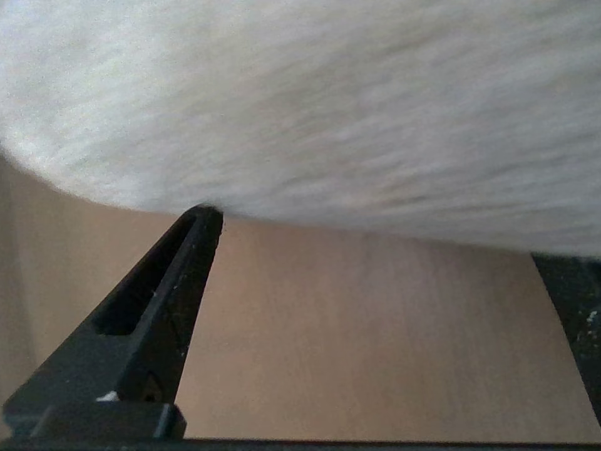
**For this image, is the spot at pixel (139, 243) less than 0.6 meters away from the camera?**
yes

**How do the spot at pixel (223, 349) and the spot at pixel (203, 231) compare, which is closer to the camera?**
the spot at pixel (203, 231)

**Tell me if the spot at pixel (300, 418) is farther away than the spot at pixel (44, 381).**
yes

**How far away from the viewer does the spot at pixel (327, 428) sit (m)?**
around 0.180 meters

